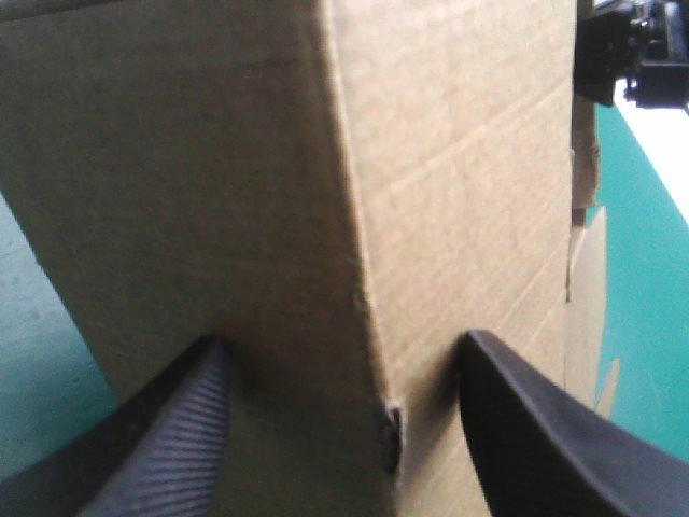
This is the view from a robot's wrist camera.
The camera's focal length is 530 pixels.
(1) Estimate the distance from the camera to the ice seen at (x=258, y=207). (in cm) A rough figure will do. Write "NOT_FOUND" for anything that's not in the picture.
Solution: NOT_FOUND
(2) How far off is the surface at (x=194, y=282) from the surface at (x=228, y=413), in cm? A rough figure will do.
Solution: 3 centimetres
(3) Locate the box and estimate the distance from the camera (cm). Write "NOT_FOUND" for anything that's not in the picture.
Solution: (x=452, y=162), 11 centimetres
